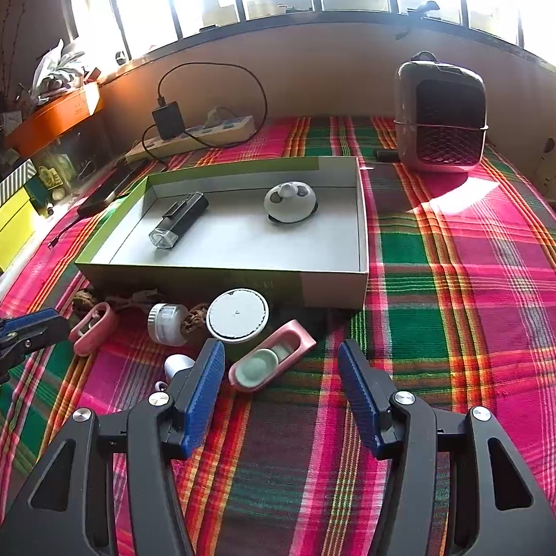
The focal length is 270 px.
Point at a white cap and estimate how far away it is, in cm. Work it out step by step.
Location: (237, 316)
Edges: (207, 327), (267, 305)
Size in pixels = √((267 - 207)² + (327 - 305)²) = 64 px
True size ≈ 3.4 cm
Depth = focal length · true size / size in pixels = 270 · 3.4 / 64 = 14.3 cm
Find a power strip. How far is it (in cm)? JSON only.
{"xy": [232, 130], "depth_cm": 39.2}
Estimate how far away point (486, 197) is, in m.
0.231
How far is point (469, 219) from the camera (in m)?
0.208
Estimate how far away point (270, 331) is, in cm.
16.6
